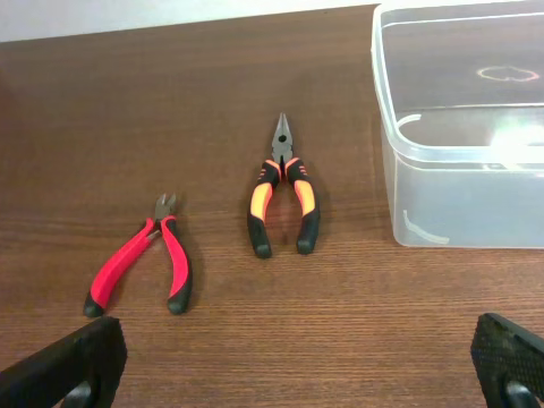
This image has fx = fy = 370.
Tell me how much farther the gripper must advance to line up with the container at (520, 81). ~26.4 centimetres
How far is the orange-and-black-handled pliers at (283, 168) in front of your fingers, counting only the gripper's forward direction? ~22.5 centimetres
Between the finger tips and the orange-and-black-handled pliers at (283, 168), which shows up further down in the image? the finger tips
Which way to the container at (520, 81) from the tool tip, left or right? right
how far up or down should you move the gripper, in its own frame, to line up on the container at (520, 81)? up by 2.9 centimetres
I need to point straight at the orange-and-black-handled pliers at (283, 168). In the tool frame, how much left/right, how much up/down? left by 1.5 centimetres, then down by 3.8 centimetres
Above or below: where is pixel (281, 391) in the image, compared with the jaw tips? below
